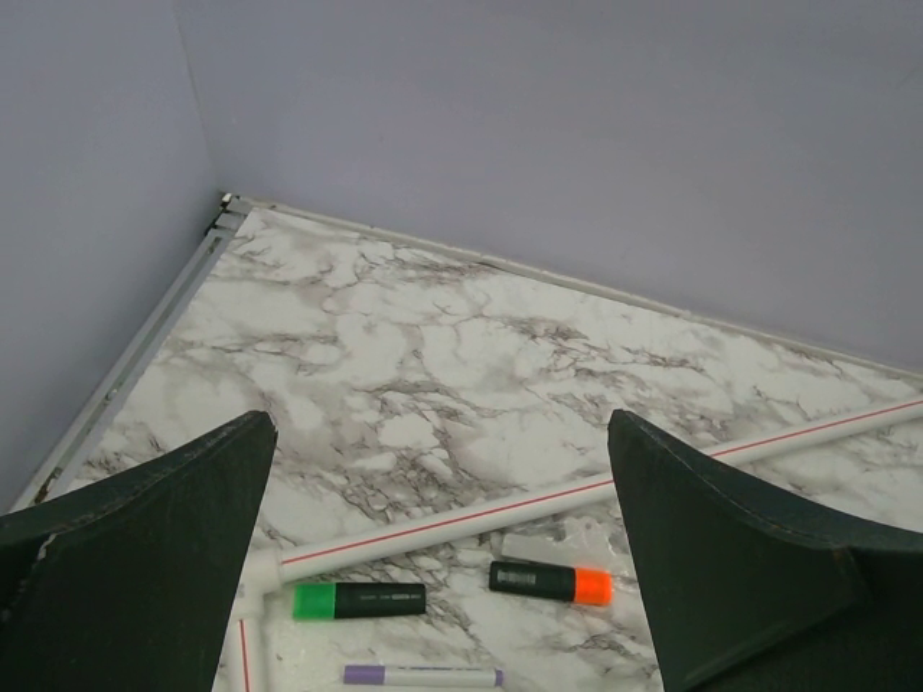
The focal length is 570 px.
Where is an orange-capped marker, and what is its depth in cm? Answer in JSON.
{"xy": [587, 587], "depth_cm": 48.0}
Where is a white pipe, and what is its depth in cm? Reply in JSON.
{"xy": [306, 561], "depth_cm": 44.4}
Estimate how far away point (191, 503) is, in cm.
10.5
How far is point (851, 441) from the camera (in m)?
0.636
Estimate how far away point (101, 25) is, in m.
0.468
